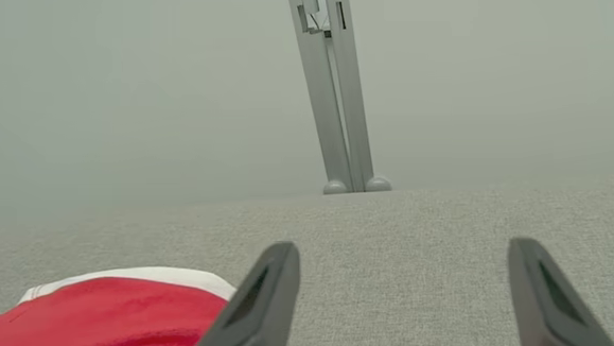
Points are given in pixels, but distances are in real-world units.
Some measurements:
Please give distance of the spot at pixel <32, 148> from the spot at pixel <351, 185>. 537 millimetres
How far back from the lens is the spot at pixel <351, 185>? 828 millimetres
Find the distance between the spot at pixel <269, 191> and the camera. 865 millimetres
How much distance separates the camera from the spot at pixel <483, 46>? 685 millimetres
What's the camera depth reading for the spot at pixel <426, 141>? 766 millimetres
what's the gap in depth from the spot at pixel <265, 28> to the spot at pixel <32, 148> 192 millimetres
Depth of the spot at pixel <30, 5> from the viewer? 826 millimetres
